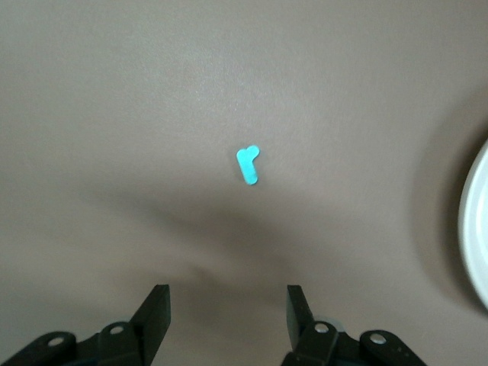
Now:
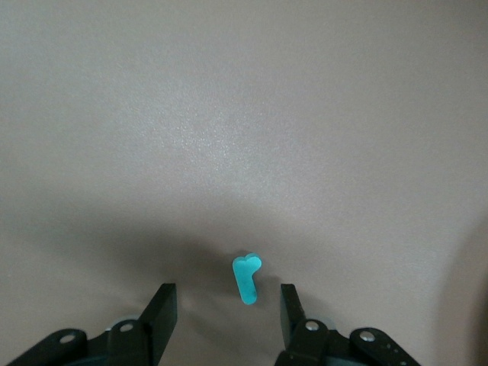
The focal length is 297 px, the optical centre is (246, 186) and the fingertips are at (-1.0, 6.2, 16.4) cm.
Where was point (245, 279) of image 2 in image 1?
[246, 163]
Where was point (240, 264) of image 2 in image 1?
[242, 152]
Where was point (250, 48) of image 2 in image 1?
out of view
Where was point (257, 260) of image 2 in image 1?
[255, 148]
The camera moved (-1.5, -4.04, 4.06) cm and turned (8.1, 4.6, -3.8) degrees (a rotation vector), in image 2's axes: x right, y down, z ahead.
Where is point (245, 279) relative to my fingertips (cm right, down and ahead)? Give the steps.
Same point in image 1: (246, 163)
Lens distortion: small
Corrected for the turn = (246, 163) rotated by (-8.1, -4.6, 3.8) degrees = (222, 204)
Parallax in y = 204 - 279 = -75 px
Pixels from centre = 204 - 186 = 18 px
Depth = (focal length × move down - pixels from centre × move ahead) / parallax = (297 × (-4.04) - 18 × 4.06) / (-75) = (-1199.88 - 73.08) / (-75) = -1272.96 / (-75) = 17.0 cm
Right of the camera = (x - centre x) × depth / focal length = (245 - 246) × 17.0 / 297 = -0.1 cm
Down from the camera = (y - centre y) × depth / focal length = (279 - 186) × 17.0 / 297 = 5.3 cm
From the fingertips = (right, down, depth) - fingertips = (-0.1, 5.3, 17.0) - (-1.0, 6.2, 16.4) = (0.9, -0.9, 0.6) cm
Would the fingertips close on that exact spot? maybe
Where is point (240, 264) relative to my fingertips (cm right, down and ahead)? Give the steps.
Same point in image 1: (242, 152)
Lens distortion: small
Corrected for the turn = (242, 152) rotated by (-8.1, -4.6, 3.8) degrees = (219, 193)
Parallax in y = 193 - 264 = -71 px
Pixels from centre = 193 - 186 = 7 px
Depth = (focal length × move down - pixels from centre × move ahead) / parallax = (297 × (-4.04) - 7 × 4.06) / (-71) = (-1199.88 - 28.42) / (-71) = -1228.3 / (-71) = 17.3 cm
Right of the camera = (x - centre x) × depth / focal length = (240 - 246) × 17.3 / 297 = -0.3 cm
Down from the camera = (y - centre y) × depth / focal length = (264 - 186) × 17.3 / 297 = 4.5 cm
From the fingertips = (right, down, depth) - fingertips = (-0.3, 4.5, 17.3) - (-1.0, 6.2, 16.4) = (0.7, -1.7, 0.9) cm
Would the fingertips close on that exact spot? maybe
